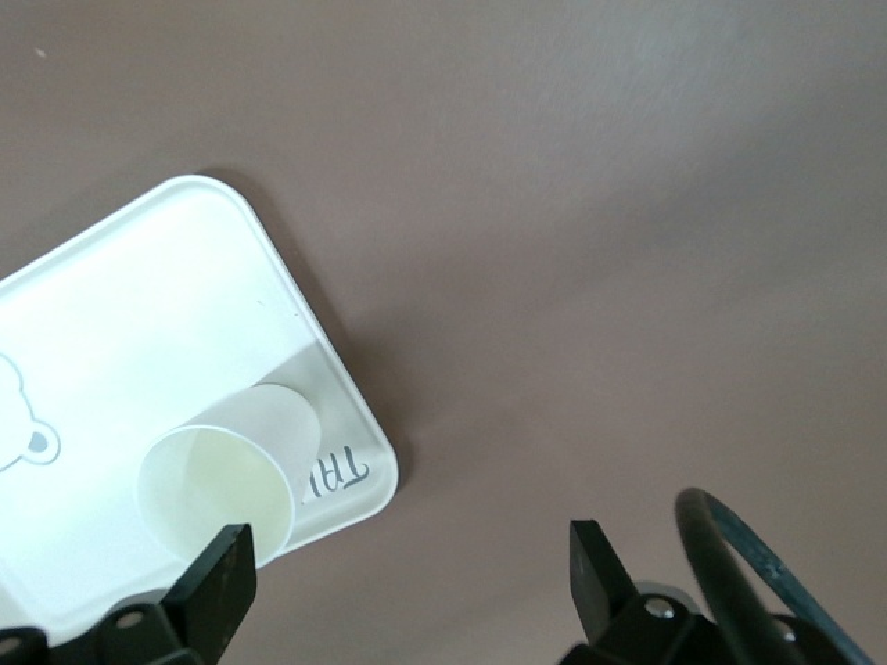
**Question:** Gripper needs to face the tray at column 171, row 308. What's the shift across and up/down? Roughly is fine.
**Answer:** Left 0.15 m, then up 0.06 m

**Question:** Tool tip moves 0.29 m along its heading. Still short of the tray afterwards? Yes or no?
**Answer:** No

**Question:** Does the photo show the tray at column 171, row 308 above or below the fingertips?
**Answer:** Above

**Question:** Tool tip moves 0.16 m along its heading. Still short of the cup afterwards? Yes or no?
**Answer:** No

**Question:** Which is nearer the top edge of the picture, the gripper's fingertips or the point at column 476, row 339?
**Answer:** The point at column 476, row 339

